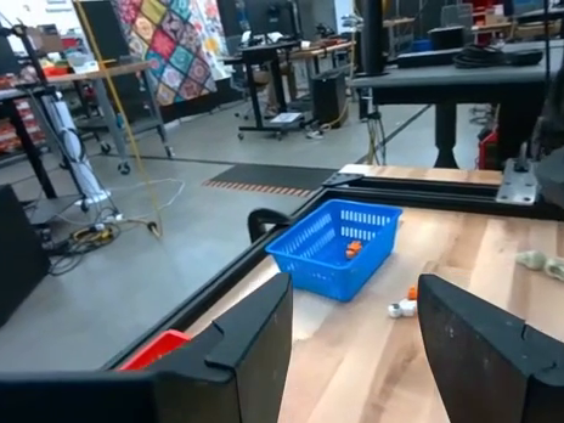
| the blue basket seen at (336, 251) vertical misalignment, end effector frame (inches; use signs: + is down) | 7 |
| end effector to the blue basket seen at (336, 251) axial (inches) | 16 |
